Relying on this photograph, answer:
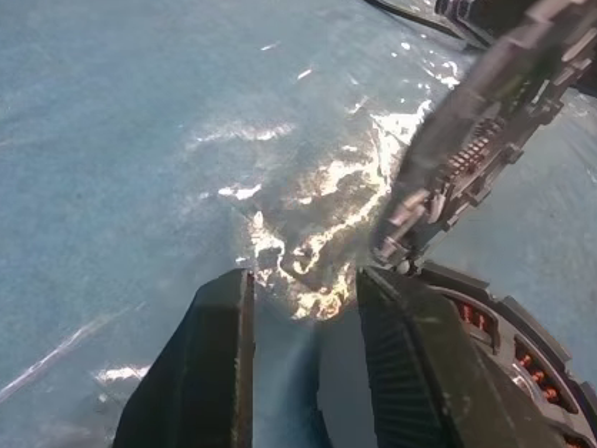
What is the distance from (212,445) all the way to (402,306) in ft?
0.115

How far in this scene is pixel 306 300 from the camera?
0.653 feet

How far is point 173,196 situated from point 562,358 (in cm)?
13.8

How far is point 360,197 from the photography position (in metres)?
0.267

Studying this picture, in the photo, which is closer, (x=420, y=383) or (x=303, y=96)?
(x=420, y=383)

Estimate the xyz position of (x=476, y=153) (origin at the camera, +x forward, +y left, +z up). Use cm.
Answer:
(15.0, -4.6, 1.8)

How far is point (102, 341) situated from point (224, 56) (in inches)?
7.28

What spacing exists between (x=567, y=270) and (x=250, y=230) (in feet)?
0.722

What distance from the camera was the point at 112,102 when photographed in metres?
0.211

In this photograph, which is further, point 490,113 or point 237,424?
point 490,113

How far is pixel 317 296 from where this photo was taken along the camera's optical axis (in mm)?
204

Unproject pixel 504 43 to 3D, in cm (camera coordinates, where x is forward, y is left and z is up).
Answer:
(13.4, -4.7, 4.2)

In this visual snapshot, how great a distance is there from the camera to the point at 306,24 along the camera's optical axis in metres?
0.373

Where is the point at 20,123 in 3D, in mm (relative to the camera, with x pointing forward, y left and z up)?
(178, 91, 33)

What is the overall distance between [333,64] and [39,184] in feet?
0.760

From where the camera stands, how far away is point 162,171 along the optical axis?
0.201 meters

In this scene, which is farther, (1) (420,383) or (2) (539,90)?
(2) (539,90)

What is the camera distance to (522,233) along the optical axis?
0.341 meters

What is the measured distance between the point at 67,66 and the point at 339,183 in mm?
127

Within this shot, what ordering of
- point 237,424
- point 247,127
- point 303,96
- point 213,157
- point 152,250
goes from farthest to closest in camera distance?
point 303,96 → point 247,127 → point 213,157 → point 152,250 → point 237,424

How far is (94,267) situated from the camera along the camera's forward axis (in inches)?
6.13

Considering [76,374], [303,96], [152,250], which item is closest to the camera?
[76,374]

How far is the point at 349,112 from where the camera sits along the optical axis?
320 millimetres
